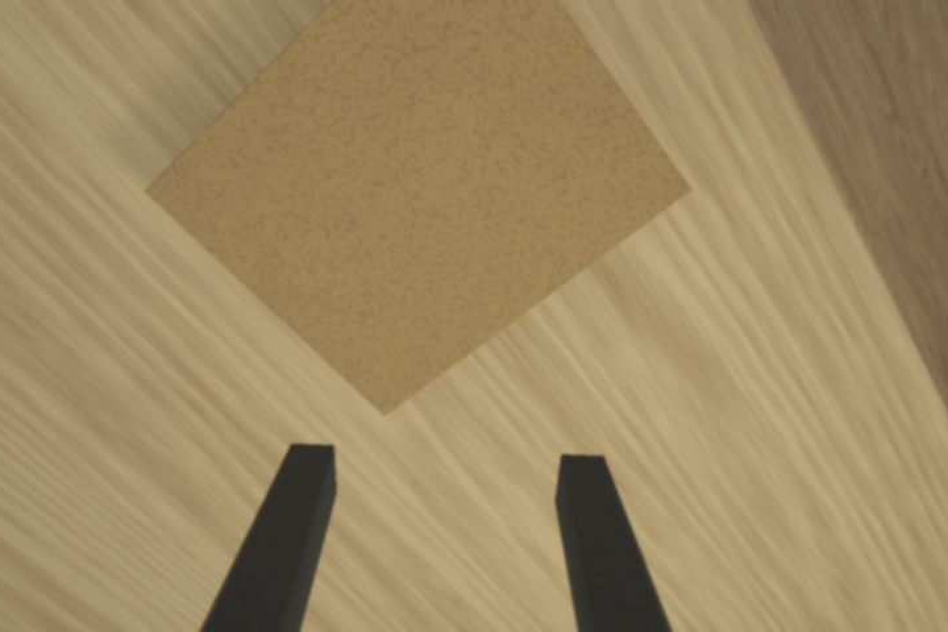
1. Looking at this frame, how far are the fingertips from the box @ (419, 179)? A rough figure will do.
0.21 meters
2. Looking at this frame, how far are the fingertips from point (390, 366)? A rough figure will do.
0.23 meters
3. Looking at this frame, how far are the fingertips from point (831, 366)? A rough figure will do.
0.34 meters
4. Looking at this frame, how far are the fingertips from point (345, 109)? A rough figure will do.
0.21 meters
